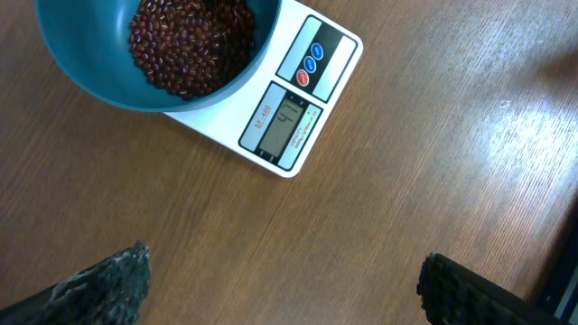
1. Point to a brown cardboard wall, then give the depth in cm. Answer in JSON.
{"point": null, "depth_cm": null}
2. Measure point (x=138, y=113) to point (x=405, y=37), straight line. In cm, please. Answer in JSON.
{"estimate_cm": 28.2}
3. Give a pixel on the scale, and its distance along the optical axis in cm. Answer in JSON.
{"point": [288, 126], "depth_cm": 27.4}
